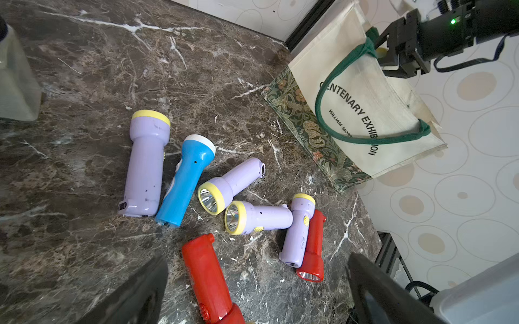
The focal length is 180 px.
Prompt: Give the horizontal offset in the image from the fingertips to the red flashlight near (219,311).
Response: Left 4.3 cm

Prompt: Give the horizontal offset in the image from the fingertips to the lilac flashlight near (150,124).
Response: Left 13.1 cm

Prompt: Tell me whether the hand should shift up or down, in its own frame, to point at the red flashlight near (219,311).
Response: Down

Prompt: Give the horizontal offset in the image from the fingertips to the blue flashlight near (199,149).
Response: Left 8.0 cm

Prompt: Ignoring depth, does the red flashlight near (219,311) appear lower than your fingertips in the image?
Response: Yes

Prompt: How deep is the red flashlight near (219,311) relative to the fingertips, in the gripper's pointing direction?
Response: Approximately 4.9 cm

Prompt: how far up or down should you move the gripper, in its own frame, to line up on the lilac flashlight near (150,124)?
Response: Up 2.6 cm

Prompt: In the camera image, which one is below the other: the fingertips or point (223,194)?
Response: The fingertips

